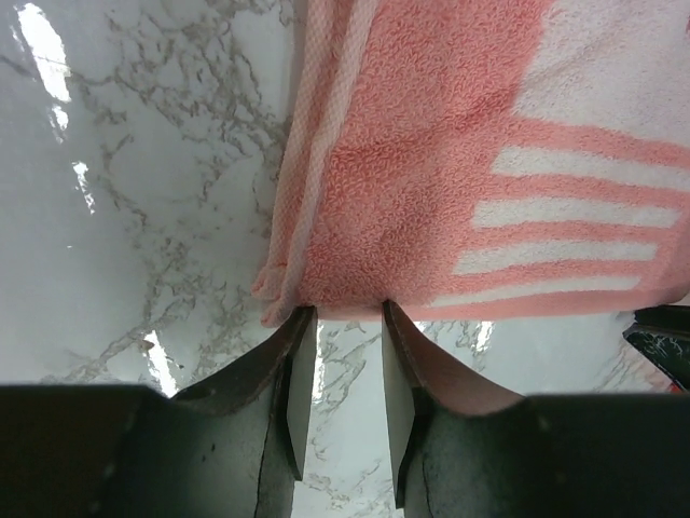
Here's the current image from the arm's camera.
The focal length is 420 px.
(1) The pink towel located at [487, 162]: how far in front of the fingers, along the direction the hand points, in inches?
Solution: Roughly 1.3 in.
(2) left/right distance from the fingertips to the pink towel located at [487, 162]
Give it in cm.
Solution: Probably 4.7 cm to the right.
